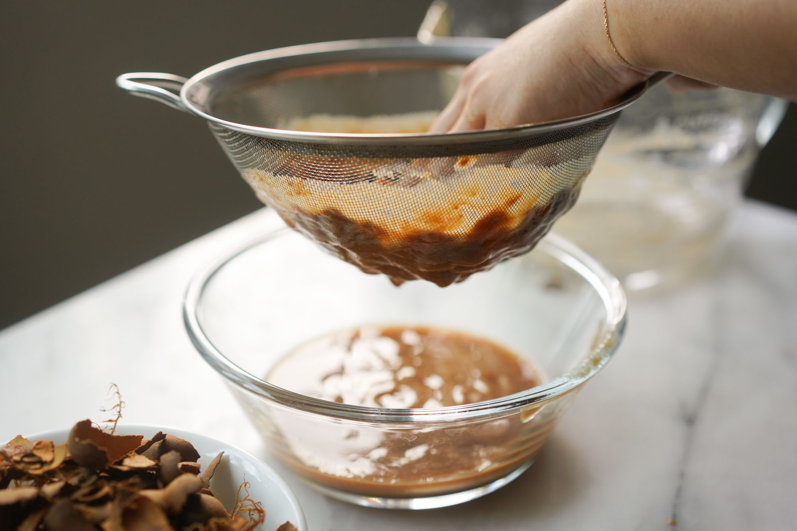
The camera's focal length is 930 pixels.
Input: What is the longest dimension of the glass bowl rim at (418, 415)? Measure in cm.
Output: 18.2 cm
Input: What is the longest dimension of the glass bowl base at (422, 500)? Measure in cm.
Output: 10.2 cm
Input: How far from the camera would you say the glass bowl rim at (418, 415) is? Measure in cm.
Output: 37.7 cm
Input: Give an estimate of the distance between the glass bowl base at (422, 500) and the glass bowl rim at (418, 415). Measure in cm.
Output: 5.6 cm
